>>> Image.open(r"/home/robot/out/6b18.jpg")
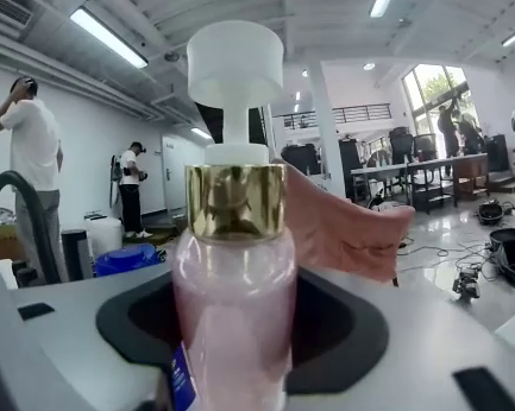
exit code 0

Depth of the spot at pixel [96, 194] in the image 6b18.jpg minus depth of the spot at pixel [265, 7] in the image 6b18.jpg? 100 centimeters
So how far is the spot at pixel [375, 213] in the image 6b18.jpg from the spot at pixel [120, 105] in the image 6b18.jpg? 409 centimeters
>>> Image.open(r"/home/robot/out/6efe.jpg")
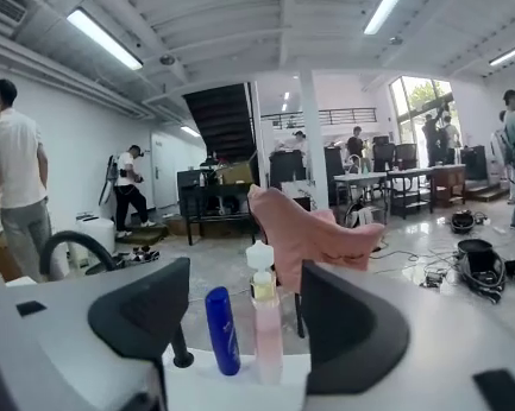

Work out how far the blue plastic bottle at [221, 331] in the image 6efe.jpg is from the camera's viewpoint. 27 centimeters
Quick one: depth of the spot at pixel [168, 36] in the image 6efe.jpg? 157 centimeters
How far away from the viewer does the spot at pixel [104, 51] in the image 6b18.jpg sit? 146 centimeters
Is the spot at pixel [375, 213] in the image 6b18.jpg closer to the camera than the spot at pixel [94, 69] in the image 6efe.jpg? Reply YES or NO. YES
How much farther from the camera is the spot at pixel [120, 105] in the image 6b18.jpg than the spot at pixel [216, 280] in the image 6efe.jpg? 90 centimeters
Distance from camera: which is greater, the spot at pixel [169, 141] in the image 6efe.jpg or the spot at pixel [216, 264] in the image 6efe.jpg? the spot at pixel [169, 141] in the image 6efe.jpg
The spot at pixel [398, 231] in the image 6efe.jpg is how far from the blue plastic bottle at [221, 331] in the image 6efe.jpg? 283 centimeters
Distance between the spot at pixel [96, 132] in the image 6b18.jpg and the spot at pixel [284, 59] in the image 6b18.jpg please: 351 centimeters
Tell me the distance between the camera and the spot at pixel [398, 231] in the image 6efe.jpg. 223 centimeters
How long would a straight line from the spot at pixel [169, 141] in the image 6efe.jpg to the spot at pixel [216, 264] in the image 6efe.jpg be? 445 centimeters
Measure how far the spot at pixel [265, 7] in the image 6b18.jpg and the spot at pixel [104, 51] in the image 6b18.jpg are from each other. 239 centimeters
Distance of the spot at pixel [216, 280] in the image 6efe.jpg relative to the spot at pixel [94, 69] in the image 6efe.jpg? 357 centimeters
